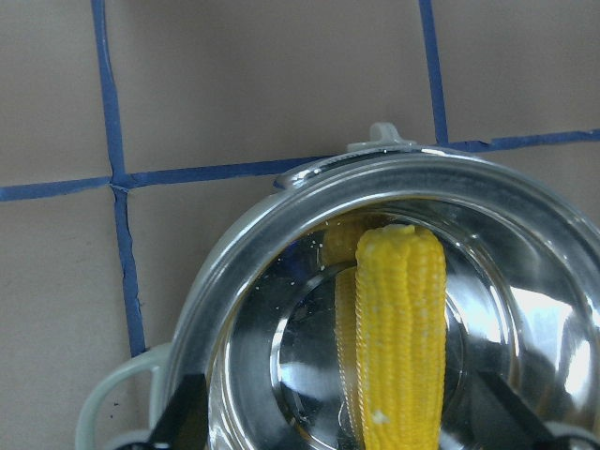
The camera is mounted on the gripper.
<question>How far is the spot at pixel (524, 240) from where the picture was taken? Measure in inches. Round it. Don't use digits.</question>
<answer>nine inches</answer>
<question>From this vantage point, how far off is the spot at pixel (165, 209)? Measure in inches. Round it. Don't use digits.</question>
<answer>twelve inches</answer>
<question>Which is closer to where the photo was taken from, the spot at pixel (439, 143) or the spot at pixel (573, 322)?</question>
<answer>the spot at pixel (573, 322)</answer>
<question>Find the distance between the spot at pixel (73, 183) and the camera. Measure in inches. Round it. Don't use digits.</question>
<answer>twelve inches</answer>
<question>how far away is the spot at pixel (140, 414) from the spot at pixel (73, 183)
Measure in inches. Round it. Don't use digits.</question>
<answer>seven inches</answer>
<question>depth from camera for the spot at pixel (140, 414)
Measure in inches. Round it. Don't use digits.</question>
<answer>twelve inches</answer>
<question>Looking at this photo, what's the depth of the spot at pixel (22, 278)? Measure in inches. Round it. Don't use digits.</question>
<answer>twelve inches</answer>
